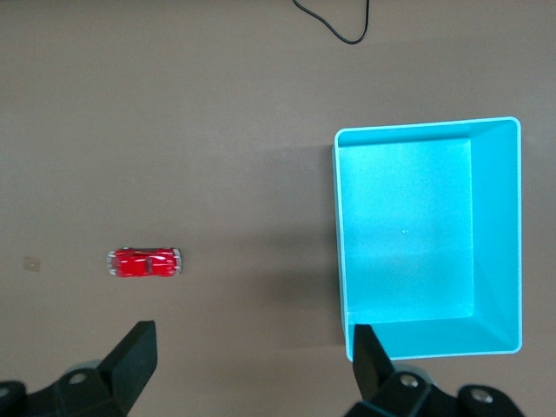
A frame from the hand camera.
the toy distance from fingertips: 42.4 centimetres.
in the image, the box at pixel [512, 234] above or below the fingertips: Above.
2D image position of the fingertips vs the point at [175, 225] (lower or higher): Lower.
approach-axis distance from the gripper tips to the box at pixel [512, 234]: 28.4 centimetres.
